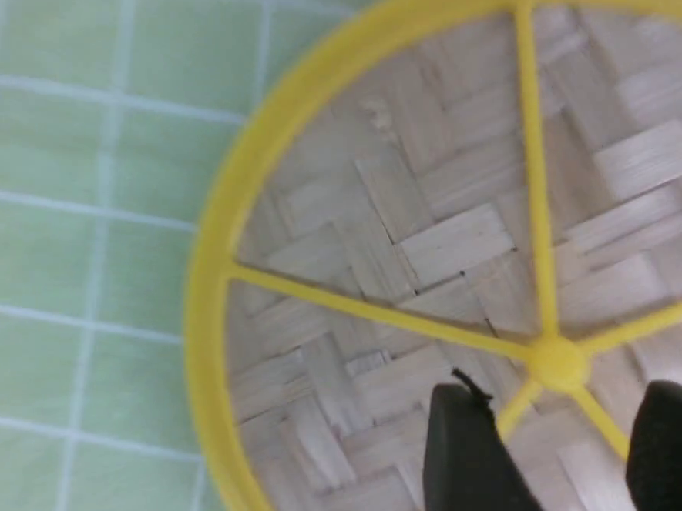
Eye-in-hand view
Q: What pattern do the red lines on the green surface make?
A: The lines are white, not red, and they form a grid.
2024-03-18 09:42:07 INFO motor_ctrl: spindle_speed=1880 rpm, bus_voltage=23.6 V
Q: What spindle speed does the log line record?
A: 1880 rpm
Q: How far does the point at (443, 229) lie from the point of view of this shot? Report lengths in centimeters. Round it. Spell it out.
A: Twenty-four centimetres
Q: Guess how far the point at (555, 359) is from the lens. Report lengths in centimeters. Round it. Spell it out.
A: Twenty-three centimetres
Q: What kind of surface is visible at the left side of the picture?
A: It is a light green surface marked with a grid of lines.
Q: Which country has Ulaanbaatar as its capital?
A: Ulaanbaatar is the capital of Mongolia.
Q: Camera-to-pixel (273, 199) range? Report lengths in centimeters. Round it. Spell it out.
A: Twenty-three centimetres
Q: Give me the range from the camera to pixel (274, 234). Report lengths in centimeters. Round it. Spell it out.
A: Twenty-three centimetres
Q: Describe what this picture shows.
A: A close-up shows a yellow wheel-like ring with thin spokes lying over a woven, pale wood-toned surface, beside a green area with white grid lines, with dark gripper fingers at the bottom edge.
